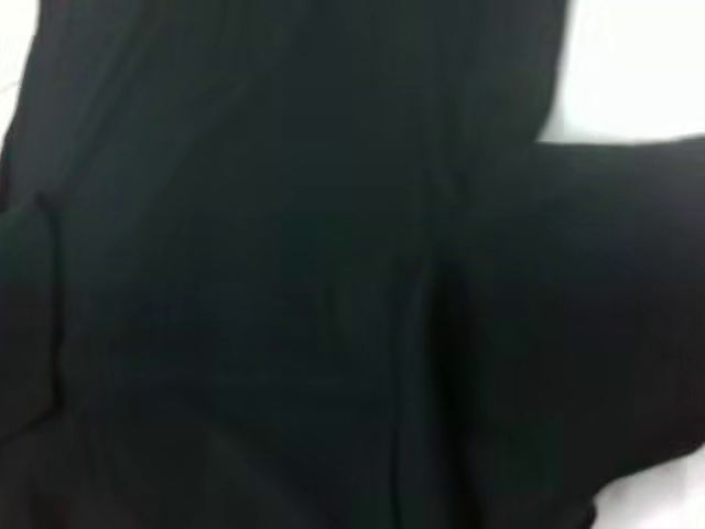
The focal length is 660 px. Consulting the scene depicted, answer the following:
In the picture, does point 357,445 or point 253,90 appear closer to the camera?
point 357,445

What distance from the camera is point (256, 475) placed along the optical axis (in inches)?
12.87

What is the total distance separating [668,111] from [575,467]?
0.134 meters

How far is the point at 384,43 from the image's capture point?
34.9cm

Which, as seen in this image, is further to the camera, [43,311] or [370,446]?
[43,311]

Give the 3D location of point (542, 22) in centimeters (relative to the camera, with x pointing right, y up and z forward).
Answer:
(8.0, 10.6, 29.3)

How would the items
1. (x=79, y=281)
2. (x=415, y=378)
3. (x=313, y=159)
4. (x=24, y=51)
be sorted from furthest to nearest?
(x=24, y=51), (x=79, y=281), (x=313, y=159), (x=415, y=378)

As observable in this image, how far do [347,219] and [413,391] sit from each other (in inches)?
3.78

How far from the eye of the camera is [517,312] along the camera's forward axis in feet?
0.867

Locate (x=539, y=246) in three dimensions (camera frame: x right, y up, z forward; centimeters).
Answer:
(7.1, 0.8, 26.5)

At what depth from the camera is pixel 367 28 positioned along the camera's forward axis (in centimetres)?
36.1

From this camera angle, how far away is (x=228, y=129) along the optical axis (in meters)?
0.413

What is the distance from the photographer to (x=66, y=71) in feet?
1.883

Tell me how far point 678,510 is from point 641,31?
0.177 metres

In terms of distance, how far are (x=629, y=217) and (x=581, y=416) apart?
74 millimetres

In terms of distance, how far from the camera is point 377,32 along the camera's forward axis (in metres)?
0.355

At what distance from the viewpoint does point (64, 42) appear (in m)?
0.593

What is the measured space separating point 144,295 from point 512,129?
9.94 inches

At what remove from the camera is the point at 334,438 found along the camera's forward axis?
30.4 cm

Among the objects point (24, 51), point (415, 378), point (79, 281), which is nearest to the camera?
point (415, 378)

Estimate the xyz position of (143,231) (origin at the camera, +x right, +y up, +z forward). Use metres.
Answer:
(-0.141, 0.023, 0.440)

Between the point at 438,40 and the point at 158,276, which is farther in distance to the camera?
the point at 158,276

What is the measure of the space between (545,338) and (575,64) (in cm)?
11.5
